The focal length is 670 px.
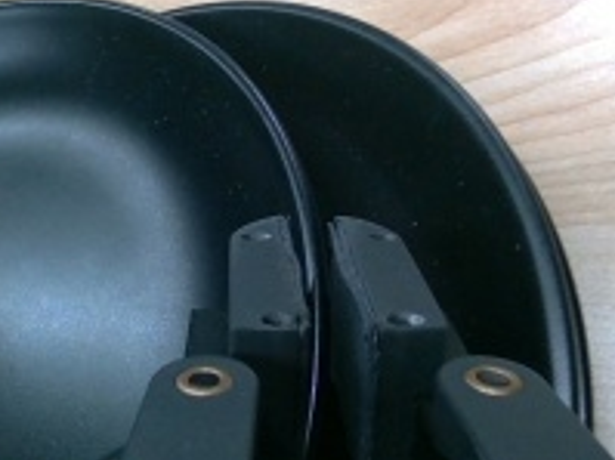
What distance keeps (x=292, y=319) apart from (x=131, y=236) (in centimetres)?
9.7

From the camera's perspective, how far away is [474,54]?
185 millimetres

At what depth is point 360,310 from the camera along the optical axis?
8.0 cm

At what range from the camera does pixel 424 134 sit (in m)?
0.120

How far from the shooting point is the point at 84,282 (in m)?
0.165

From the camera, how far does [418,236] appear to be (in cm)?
11.8

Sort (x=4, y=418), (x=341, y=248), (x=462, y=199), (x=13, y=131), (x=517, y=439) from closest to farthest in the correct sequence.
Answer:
(x=517, y=439), (x=341, y=248), (x=462, y=199), (x=4, y=418), (x=13, y=131)

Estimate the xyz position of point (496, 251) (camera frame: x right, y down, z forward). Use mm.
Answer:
(32, 4, 117)

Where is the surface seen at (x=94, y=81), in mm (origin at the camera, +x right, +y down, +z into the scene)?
(-58, -41, 180)

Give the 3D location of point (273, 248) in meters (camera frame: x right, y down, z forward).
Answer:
(-0.005, 0.003, 0.095)

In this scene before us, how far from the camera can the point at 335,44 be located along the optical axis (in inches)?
5.69

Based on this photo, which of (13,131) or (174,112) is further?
(13,131)

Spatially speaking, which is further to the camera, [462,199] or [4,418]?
[4,418]

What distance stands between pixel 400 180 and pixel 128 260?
0.243 feet

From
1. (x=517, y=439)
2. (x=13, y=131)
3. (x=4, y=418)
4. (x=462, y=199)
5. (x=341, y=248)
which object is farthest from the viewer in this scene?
(x=13, y=131)

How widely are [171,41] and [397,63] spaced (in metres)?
0.061

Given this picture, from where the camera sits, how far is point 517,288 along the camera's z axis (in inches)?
4.12

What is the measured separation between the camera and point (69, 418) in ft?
0.480

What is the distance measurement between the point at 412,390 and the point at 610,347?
0.232 feet

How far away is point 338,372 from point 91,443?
0.075m

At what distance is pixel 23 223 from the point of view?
178 mm

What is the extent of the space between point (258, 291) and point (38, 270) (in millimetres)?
108
